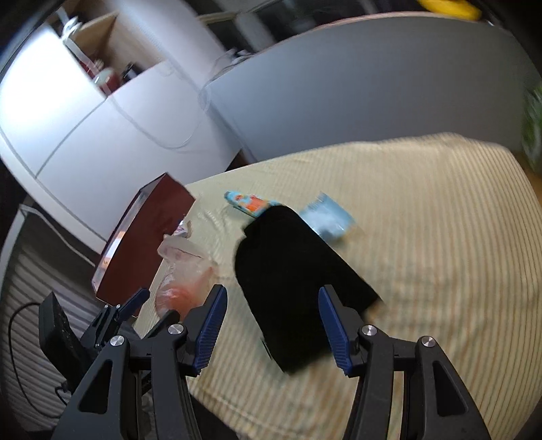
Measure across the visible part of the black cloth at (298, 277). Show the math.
Actual span: about 9.5 cm
Endpoints: (256, 320), (329, 247)
Span in pixels = sqrt((329 - 256)^2 + (320 - 247)^2) = 103 px
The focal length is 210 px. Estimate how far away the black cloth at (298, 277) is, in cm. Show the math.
Distance = focal length * actual span / span in pixels = 210 * 9.5 / 103 = 19.4 cm
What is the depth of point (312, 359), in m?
0.154
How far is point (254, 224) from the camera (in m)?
0.225
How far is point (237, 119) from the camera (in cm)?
72.0
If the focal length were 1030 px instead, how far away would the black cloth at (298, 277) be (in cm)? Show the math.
Distance = focal length * actual span / span in pixels = 1030 * 9.5 / 103 = 95.0 cm
